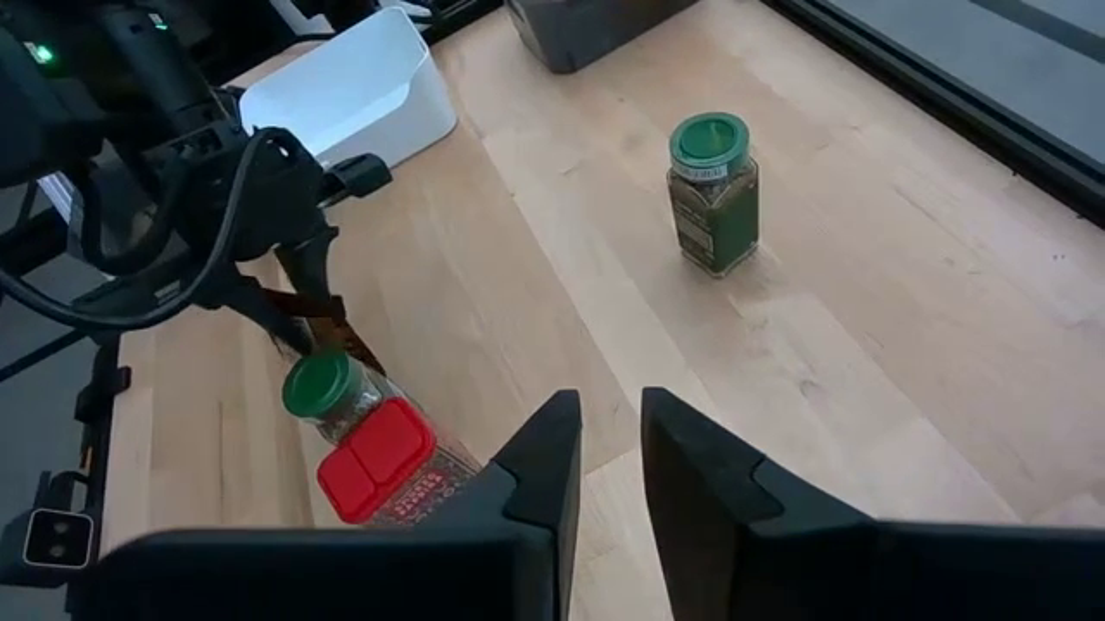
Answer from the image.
Looking through the camera, the green-lidded jar at (715, 171) is about 12.2 inches away.
The width of the green-lidded jar at (715, 171) is 2.0 inches.
